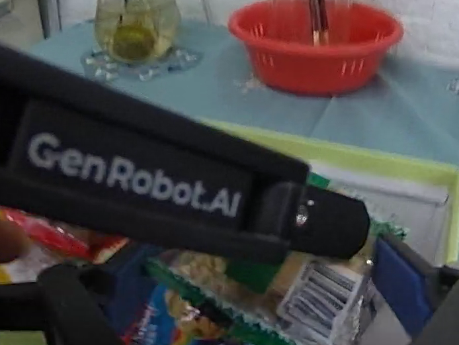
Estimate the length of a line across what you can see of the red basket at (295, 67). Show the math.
Actual span ~ 13.9 cm
Opposite edges: (247, 47), (387, 50)
Span in the image = sqrt((387 - 247)**2 + (50 - 47)**2) = 140 px
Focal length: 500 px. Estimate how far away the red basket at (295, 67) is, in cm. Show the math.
Depth = focal length * actual span / span in the image = 500 * 13.9 / 140 = 49.6 cm
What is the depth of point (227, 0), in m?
0.674
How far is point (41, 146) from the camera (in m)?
0.054
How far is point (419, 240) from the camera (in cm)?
25.9
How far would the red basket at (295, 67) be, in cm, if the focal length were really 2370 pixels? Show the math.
Depth = focal length * actual span / span in the image = 2370 * 13.9 / 140 = 235.3 cm
